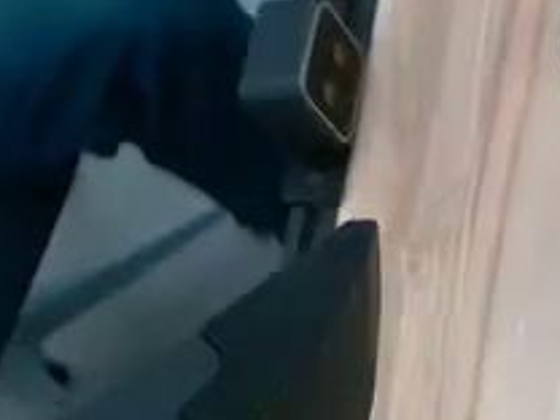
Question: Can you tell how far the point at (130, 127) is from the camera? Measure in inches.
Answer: 31 in

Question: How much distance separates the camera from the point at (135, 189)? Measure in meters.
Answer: 1.30 m

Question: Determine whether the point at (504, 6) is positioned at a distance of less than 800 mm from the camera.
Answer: yes

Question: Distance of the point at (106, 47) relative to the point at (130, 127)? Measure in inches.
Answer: 3 in

